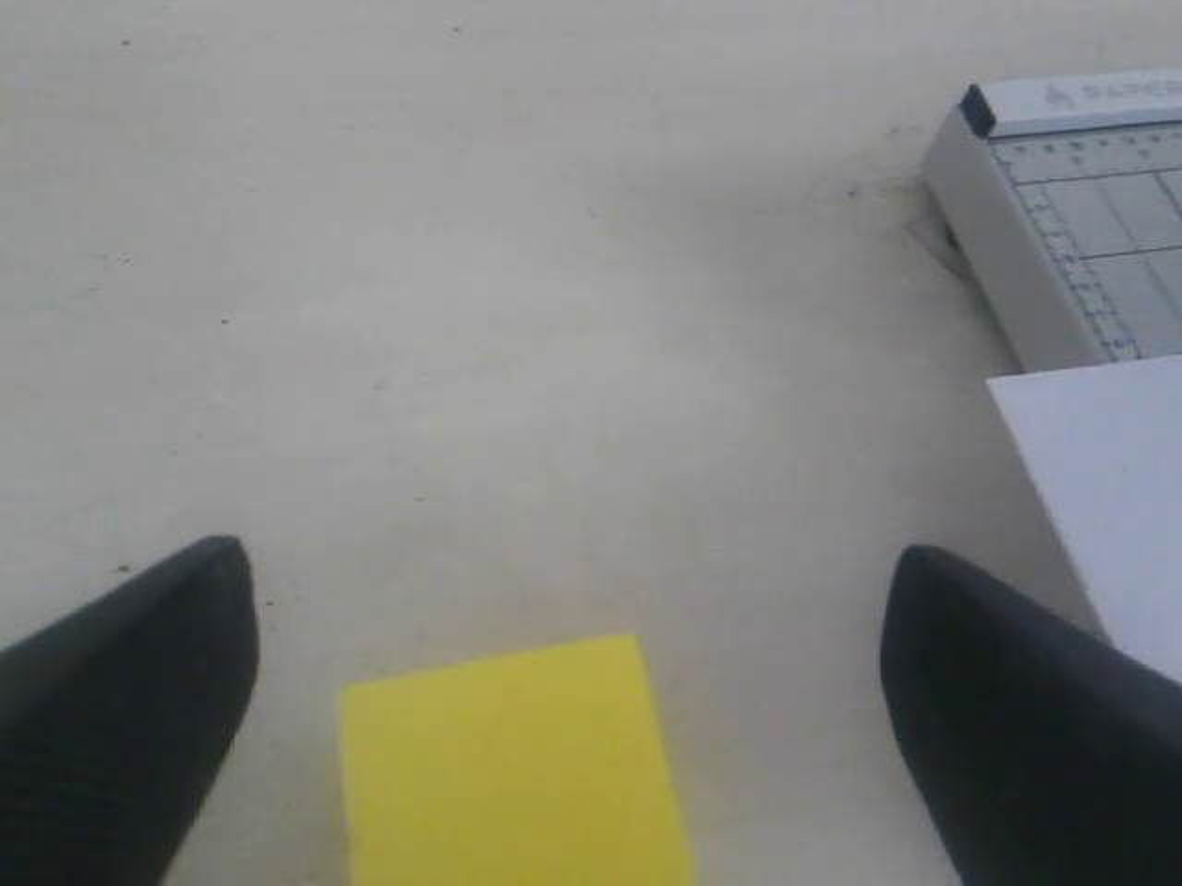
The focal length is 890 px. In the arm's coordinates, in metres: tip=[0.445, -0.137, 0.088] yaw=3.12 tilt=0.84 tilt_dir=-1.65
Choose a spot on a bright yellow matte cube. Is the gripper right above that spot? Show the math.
Bright yellow matte cube: at (514, 770)
Where the gripper would land: (544, 694)
Gap right in the image ≈ -0.006 m
Gap up in the image ≈ -0.014 m
Image right, in the arm's axes = (cos(yaw), sin(yaw)) = (cos(3.12), sin(3.12)) = (-1.000, 0.022)
Image up, in the arm's axes = (-sin(yaw), cos(yaw)) = (-0.022, -1.000)
Move = gap right × image right + gap up × image up = -0.006 × (-1.000, 0.022) + (-0.014) × (-0.022, -1.000) = (0.006, 0.014) m
New position = tip + move = (0.445, -0.137) + (0.006, 0.014) = (0.451, -0.123) m
Length of the move = √(0.006² + 0.014²) = 0.015 m
Lined up (within 0.02 m)? 0.015 < 0.02, so yes
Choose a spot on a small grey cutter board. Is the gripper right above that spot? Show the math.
Small grey cutter board: at (1053, 174)
Where the gripper would land: (544, 694)
Gap right in the image ≈ 0.161 m
Gap up in the image ≈ 0.173 m
Image right, in the arm's axes = (cos(yaw), sin(yaw)) = (cos(3.12), sin(3.12)) = (-1.000, 0.022)
Image up, in the arm's axes = (-sin(yaw), cos(yaw)) = (-0.022, -1.000)
Move = gap right × image right + gap up × image up = 0.161 × (-1.000, 0.022) + 0.173 × (-0.022, -1.000) = (-0.165, -0.169) m
New position = tip + move = (0.445, -0.137) + (-0.165, -0.169) = (0.280, -0.306) m
Length of the move = √((-0.165)² + (-0.169)²) = 0.236 m
Lined up (within 0.02 m)? 0.236 ≥ 0.02, so no
